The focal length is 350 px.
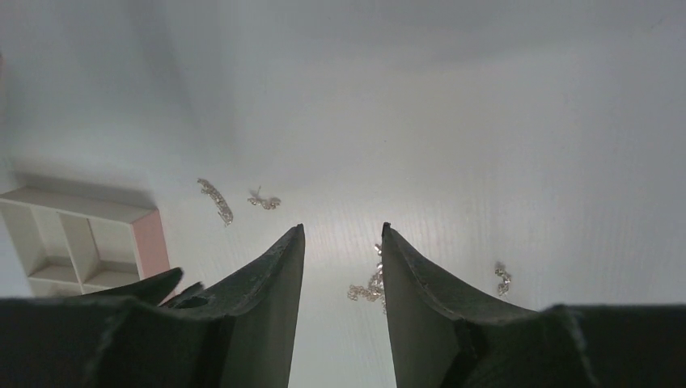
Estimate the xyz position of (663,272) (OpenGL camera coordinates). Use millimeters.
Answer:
(200, -50, -217)

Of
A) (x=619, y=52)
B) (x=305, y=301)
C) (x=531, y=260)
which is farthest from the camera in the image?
(x=305, y=301)

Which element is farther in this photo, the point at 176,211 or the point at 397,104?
the point at 176,211

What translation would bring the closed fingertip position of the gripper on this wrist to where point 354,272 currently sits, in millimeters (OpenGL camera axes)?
(9, -46, -132)

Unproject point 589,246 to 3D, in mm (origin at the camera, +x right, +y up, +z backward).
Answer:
(158, -34, -224)

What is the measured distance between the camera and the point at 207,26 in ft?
0.78

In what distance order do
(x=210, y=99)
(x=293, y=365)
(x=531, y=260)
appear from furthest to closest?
(x=293, y=365) → (x=210, y=99) → (x=531, y=260)

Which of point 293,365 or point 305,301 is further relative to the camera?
point 293,365

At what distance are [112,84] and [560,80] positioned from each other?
0.32 meters

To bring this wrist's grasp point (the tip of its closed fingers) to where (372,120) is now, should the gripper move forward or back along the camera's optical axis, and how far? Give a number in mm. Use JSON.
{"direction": "forward", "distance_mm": 82}

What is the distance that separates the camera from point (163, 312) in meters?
0.04

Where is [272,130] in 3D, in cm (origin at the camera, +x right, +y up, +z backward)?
(-5.4, 4.6, -25.4)

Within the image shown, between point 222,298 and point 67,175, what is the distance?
353 millimetres

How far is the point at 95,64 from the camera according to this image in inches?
10.78

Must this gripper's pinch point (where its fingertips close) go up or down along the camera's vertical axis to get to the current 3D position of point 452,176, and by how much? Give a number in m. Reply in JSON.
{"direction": "up", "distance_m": 0.028}

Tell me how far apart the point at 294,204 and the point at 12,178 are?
1.031ft

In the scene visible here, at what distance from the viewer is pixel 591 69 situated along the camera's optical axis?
0.617ft

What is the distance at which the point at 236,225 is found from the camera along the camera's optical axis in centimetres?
29.6

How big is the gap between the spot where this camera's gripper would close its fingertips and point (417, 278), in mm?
63

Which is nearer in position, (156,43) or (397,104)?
(397,104)

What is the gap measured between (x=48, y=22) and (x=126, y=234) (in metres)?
0.19

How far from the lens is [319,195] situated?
0.26 m

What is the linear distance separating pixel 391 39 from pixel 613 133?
13.9 centimetres

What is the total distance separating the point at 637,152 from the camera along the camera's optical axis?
19.7cm

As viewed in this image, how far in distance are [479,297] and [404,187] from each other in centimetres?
16.8

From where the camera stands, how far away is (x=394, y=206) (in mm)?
250

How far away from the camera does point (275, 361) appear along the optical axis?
8.5 centimetres
